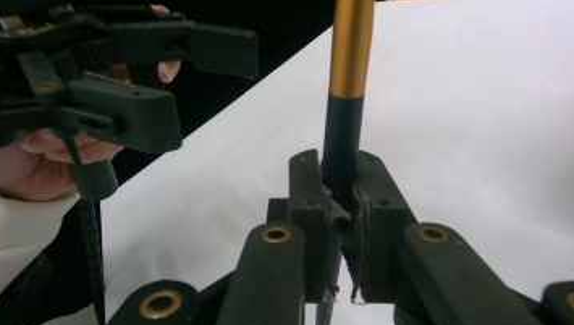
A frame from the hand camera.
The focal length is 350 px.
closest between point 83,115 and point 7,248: point 83,115
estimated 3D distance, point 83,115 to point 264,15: 40.7 inches
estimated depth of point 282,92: 18.1 inches
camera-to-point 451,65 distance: 12.3 inches
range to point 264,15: 42.2 inches
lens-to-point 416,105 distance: 11.6 inches
